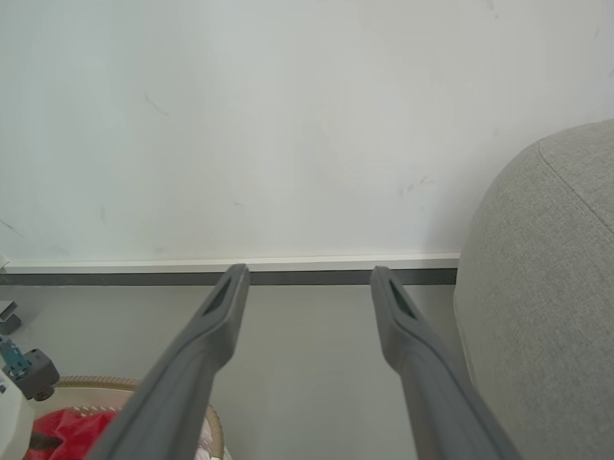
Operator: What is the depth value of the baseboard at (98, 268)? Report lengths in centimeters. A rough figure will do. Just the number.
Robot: 70
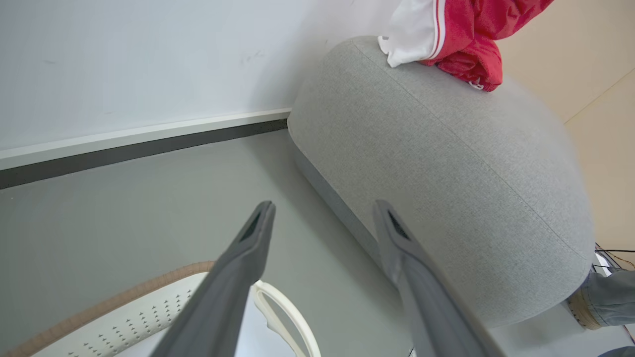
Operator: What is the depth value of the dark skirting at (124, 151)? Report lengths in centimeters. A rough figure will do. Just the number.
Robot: 44
